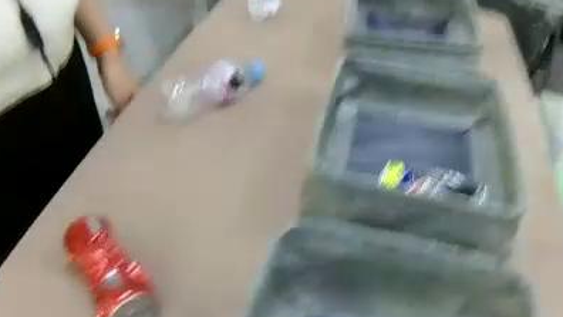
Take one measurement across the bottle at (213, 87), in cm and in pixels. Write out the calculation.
Real span ~ 5.5 cm
Edges: (205, 69), (221, 106)
Apparent span = sqrt((221 - 205)**2 + (106 - 69)**2) = 40 px
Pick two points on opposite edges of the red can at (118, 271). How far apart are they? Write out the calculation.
Real span ~ 5.1 cm
Edges: (88, 285), (139, 263)
Apparent span = sqrt((139 - 88)**2 + (285 - 263)**2) = 56 px
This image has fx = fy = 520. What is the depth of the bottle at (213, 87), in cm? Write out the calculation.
Depth = focal length * real span / apparent span = 520 * 5.5 / 40 = 71.5 cm
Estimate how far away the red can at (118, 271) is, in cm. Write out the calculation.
Depth = focal length * real span / apparent span = 520 * 5.1 / 56 = 47.4 cm
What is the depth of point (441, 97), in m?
0.646
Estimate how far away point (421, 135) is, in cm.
63.3
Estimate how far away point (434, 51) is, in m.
0.690
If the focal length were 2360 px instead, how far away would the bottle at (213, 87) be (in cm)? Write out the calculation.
Depth = focal length * real span / apparent span = 2360 * 5.5 / 40 = 324.5 cm
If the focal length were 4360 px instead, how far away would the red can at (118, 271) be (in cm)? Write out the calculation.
Depth = focal length * real span / apparent span = 4360 * 5.1 / 56 = 397.1 cm
